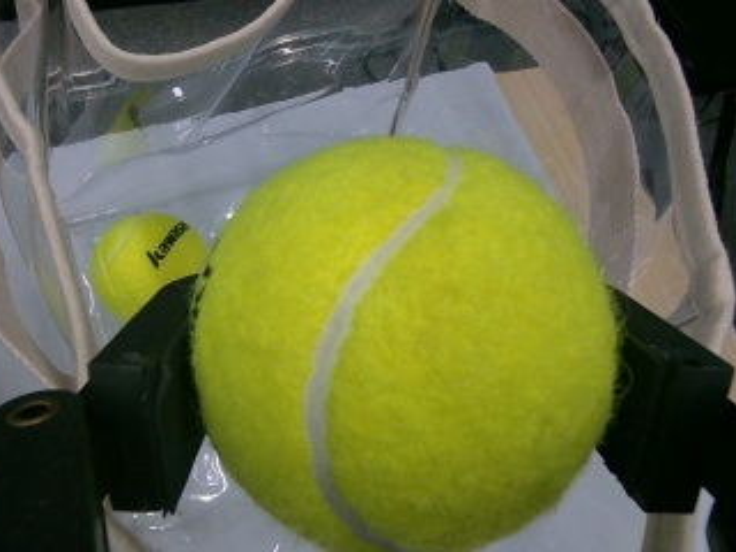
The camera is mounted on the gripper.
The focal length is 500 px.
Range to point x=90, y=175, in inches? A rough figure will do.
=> ~13 inches
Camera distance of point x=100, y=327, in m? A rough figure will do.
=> ~0.30 metres
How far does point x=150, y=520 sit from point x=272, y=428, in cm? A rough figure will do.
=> ~26 centimetres
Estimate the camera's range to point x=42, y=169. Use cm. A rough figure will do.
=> ~12 centimetres
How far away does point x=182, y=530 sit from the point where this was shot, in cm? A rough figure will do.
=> ~27 centimetres
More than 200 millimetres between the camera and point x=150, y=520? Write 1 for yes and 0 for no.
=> 1
